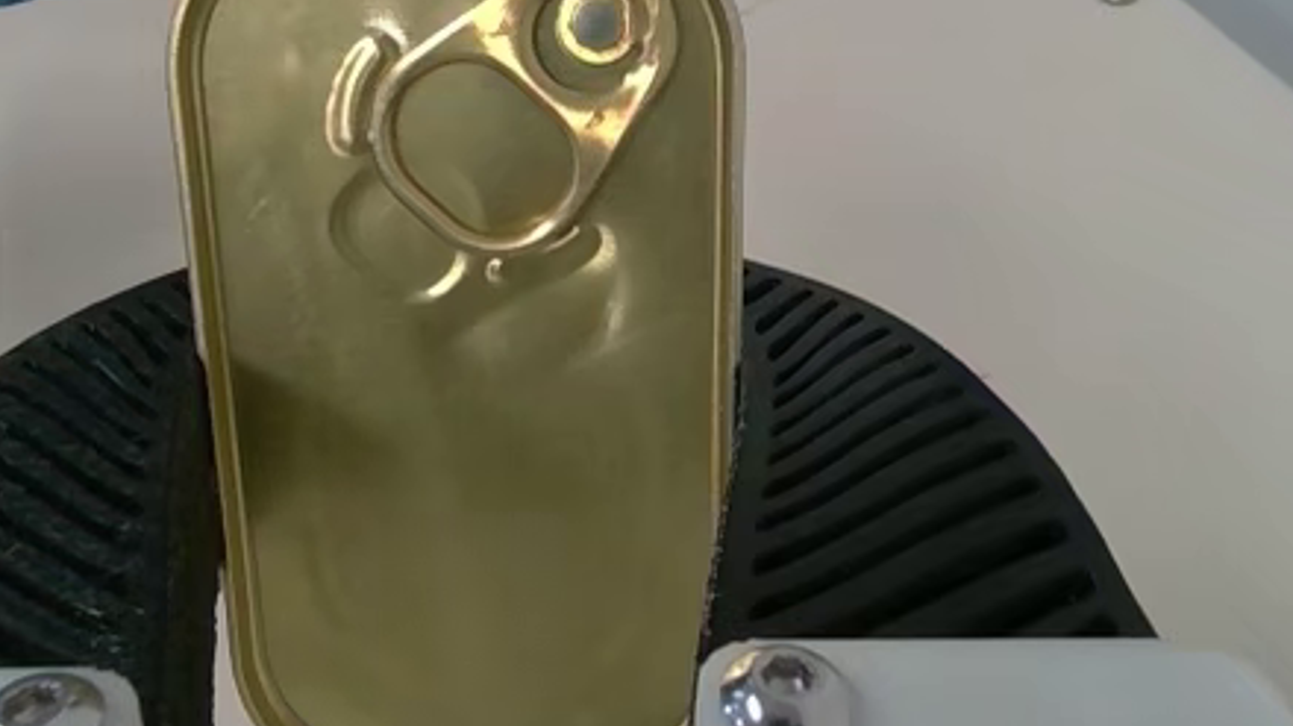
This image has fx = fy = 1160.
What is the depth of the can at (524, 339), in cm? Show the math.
Physical size ≈ 4.8 cm
Edge pixels: (201, 339), (736, 339)
Size in the image = 736 − 201 = 535 px
Distance from the camera = focal length × physical size ÷ size in the image = 1160 × 4.8 ÷ 535 = 10.4 cm
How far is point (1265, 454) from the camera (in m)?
0.296
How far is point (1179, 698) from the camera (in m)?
0.063
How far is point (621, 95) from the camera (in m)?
0.101
